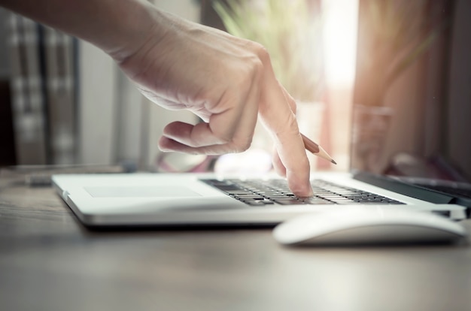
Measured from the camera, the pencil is 0.607 metres away.
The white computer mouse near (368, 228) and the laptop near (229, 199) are 0.120 metres apart.
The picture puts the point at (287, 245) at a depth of 0.453 metres.
